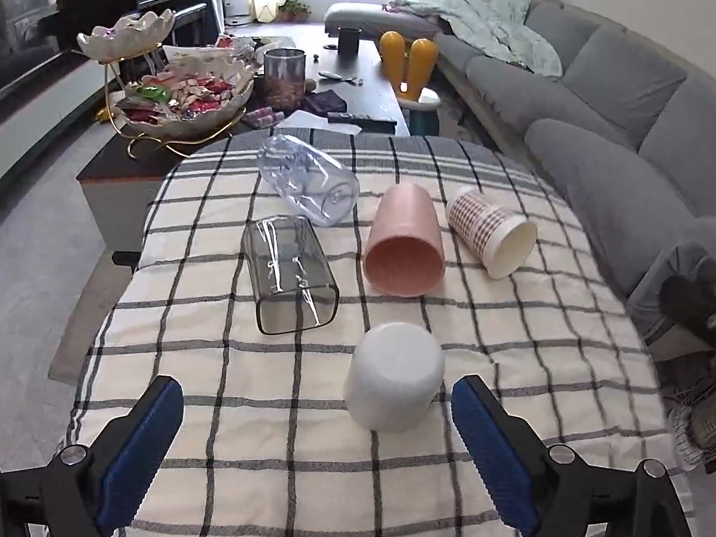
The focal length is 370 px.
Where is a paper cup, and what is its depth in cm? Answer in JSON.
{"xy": [502, 237], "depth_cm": 31.9}
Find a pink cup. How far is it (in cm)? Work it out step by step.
Location: (402, 261)
Edge pixels: (367, 239), (441, 239)
Size in the image = 441 - 367 = 74 px
True size: about 6.3 cm
Depth = focal length * true size / size in the image = 370 * 6.3 / 74 = 31.5 cm
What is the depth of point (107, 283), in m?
0.953
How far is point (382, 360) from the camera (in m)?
0.226
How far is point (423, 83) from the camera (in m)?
1.216
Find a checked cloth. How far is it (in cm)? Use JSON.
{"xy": [286, 525], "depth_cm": 20.6}
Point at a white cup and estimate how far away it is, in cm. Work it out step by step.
Location: (396, 371)
Edge pixels: (349, 366), (439, 389)
Size in the image = sqrt((439 - 349)^2 + (389 - 366)^2) = 93 px
True size: about 6.0 cm
Depth = focal length * true size / size in the image = 370 * 6.0 / 93 = 23.9 cm
